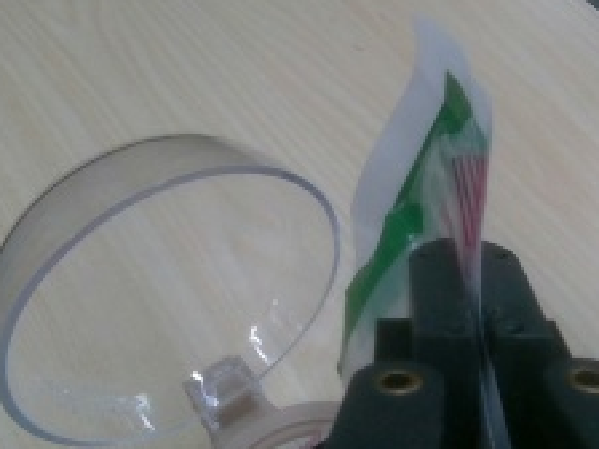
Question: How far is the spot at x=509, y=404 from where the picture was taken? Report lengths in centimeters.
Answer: Depth: 7.3 cm.

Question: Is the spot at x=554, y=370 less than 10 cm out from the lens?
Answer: yes

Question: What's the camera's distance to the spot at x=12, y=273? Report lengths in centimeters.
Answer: Around 11.4 cm.

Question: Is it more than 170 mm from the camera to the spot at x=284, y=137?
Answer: yes

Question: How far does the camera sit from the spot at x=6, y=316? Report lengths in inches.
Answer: Looks like 4.3 in.

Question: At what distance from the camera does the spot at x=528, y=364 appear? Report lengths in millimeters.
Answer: Roughly 74 mm from the viewpoint.

